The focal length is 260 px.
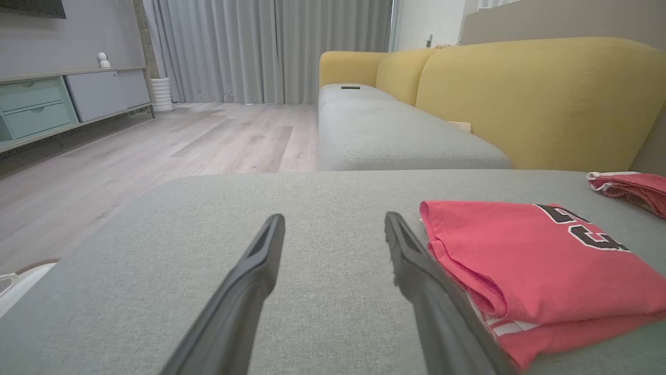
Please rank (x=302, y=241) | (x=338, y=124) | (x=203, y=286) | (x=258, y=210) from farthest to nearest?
1. (x=338, y=124)
2. (x=258, y=210)
3. (x=302, y=241)
4. (x=203, y=286)

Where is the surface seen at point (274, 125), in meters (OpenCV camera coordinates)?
(-0.571, -0.721, 2.486)

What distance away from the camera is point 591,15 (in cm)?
83.0

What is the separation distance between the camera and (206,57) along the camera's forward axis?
11.015 ft

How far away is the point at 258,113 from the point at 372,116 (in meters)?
2.322

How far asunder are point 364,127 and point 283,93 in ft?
10.266

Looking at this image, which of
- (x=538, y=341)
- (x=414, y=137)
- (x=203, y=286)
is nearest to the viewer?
(x=538, y=341)

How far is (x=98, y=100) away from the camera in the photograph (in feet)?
6.128

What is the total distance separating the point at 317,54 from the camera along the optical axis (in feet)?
11.245

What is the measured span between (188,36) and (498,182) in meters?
4.108

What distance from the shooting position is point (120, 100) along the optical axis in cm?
212.2

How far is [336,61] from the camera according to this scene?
2.702m

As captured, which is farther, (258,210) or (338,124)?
(338,124)

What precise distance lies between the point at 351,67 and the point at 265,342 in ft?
9.690

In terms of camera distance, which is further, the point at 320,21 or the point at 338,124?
the point at 320,21

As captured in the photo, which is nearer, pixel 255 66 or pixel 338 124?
pixel 338 124

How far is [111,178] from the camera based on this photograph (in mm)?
1320

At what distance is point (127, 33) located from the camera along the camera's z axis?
2.633 meters

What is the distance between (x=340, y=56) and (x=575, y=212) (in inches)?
110.45

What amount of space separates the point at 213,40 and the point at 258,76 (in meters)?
0.699

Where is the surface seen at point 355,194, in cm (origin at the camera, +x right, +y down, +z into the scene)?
(3.6, -0.7, 40.7)

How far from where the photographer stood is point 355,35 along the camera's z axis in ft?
10.996

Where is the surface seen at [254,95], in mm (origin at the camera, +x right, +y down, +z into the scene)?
(-1114, -1475, 3608)
